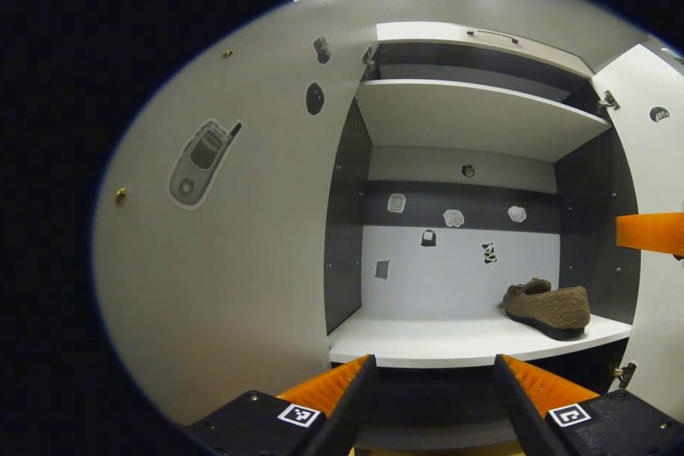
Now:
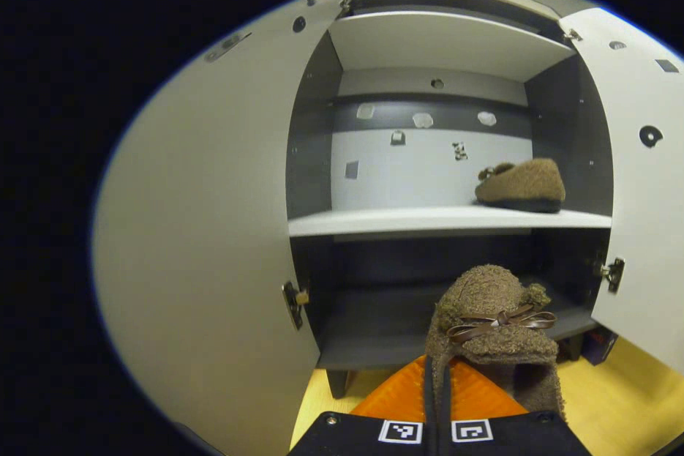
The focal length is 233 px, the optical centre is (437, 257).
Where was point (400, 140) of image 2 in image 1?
[431, 240]
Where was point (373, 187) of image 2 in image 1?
[404, 291]
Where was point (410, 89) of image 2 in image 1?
[440, 178]
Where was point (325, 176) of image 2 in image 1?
[356, 274]
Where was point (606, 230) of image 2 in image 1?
[625, 340]
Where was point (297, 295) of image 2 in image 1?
hidden
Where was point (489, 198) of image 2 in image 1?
[516, 313]
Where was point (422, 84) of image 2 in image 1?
[453, 171]
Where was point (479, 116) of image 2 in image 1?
[509, 212]
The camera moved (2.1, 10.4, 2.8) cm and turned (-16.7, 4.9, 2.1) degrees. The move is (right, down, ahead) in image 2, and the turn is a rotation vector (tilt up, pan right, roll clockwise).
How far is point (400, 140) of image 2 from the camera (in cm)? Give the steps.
Match in image 1: (431, 240)
Lens distortion: too large to triangulate
Depth ≈ 46.3 cm
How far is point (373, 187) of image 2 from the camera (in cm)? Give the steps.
Match in image 1: (404, 291)
Lens distortion: too large to triangulate
Depth ≈ 49.1 cm
